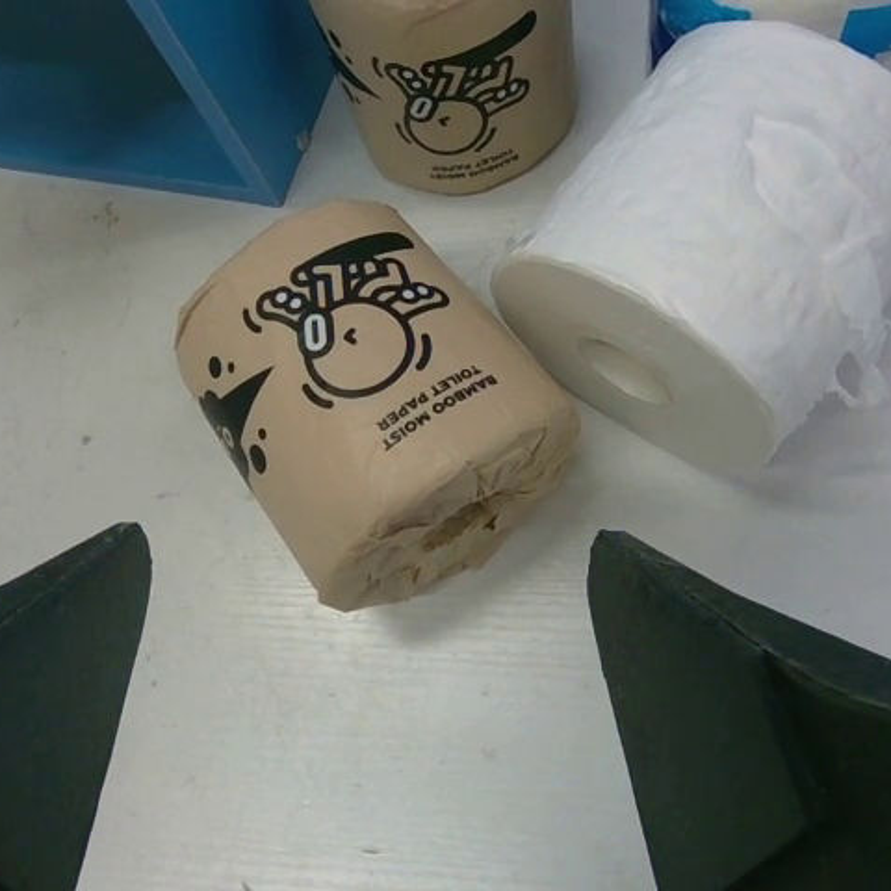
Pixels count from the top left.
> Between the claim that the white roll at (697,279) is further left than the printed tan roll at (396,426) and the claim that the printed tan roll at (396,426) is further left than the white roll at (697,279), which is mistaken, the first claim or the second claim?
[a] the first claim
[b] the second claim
a
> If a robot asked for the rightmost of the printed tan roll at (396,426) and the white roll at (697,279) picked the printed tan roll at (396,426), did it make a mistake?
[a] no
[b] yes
b
